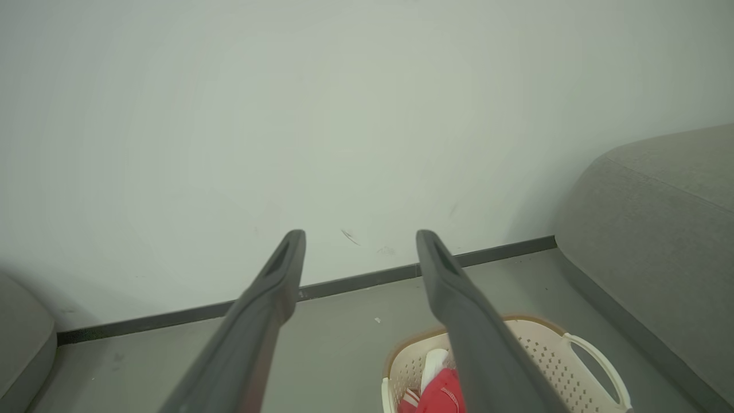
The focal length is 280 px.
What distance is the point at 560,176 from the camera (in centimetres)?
66.8

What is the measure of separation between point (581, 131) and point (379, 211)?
482 mm

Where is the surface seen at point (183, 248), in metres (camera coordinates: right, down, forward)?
(-0.410, 0.110, 0.623)

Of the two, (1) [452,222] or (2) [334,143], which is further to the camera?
(1) [452,222]

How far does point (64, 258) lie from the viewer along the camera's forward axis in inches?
23.27

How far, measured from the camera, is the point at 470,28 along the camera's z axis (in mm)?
482

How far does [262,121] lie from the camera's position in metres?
0.516

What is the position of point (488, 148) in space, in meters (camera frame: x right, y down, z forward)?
(0.264, -0.109, 0.604)

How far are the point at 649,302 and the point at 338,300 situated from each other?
60.0 centimetres

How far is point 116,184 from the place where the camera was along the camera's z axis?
0.532 metres

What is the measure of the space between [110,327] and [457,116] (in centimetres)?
98.4

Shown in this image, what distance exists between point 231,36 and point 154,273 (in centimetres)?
55.8

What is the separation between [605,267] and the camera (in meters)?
0.503

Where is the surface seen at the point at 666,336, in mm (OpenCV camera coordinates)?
(462, 213, 405)

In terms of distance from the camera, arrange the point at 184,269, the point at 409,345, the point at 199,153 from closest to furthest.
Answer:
the point at 409,345
the point at 199,153
the point at 184,269

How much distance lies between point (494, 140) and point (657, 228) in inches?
12.01

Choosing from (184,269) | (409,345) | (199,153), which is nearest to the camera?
(409,345)

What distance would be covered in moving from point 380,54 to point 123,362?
86.1cm

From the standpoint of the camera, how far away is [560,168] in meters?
0.655

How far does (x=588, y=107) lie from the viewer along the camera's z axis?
1.916ft

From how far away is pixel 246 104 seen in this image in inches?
19.57

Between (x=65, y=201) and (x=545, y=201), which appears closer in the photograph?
(x=65, y=201)
